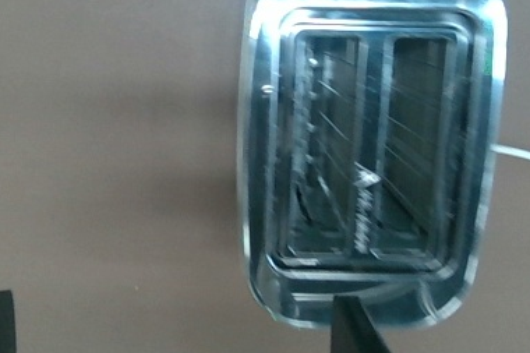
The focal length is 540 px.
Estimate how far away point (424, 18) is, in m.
0.314
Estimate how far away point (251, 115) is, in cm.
32.9
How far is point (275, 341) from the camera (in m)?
0.552
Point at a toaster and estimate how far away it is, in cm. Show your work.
Location: (374, 152)
Edge pixels: (239, 129), (497, 133)
Apparent size = sqrt((497 - 239)^2 + (133 - 129)^2) = 258 px
True size ≈ 15.8 cm
Depth = focal length * true size / apparent size = 540 * 15.8 / 258 = 33.1 cm
